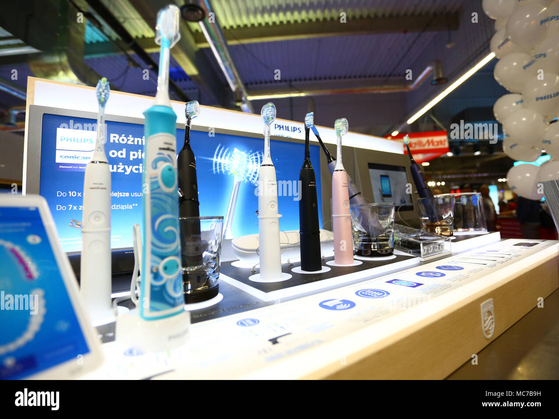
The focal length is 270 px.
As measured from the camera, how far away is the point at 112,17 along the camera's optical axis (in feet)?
9.11

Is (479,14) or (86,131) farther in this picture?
(479,14)

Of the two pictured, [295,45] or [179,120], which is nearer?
[179,120]

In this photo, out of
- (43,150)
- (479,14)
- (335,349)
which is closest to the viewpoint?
(335,349)

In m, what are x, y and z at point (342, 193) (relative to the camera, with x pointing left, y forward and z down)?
(-0.15, 0.63, -0.04)

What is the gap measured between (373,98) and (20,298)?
6.50 m

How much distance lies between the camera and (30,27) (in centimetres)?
236

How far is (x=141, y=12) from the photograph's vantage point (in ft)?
9.02

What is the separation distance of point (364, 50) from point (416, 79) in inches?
45.1

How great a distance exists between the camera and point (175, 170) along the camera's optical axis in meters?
0.31

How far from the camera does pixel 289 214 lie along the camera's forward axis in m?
0.92

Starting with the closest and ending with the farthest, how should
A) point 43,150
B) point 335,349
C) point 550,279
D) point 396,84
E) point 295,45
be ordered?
point 335,349 → point 43,150 → point 550,279 → point 295,45 → point 396,84

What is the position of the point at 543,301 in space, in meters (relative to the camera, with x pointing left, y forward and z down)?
(-0.64, 0.66, 0.22)

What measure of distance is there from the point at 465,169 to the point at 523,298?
1281 centimetres

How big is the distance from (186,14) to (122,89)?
9.87ft

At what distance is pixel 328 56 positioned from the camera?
4.22m

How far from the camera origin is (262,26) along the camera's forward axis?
3458mm

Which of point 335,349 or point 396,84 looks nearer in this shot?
point 335,349

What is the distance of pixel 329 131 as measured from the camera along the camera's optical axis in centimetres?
114

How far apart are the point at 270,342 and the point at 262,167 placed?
31cm

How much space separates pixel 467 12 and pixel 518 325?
431 centimetres

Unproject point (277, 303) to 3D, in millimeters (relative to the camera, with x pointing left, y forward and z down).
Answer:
(3, 430, 151)

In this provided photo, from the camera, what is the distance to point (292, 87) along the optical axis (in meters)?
5.02
